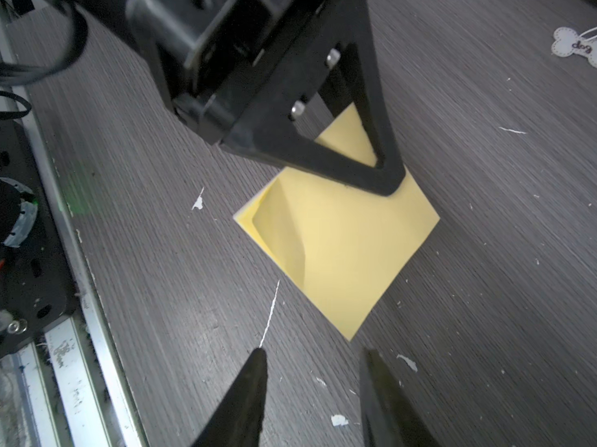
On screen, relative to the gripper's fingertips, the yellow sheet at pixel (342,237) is higher.
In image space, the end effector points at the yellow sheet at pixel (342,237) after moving up.
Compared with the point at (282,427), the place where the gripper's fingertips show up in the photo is higher.
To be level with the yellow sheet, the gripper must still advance 4.0 centimetres.
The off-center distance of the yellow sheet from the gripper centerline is 1.0 centimetres to the right.
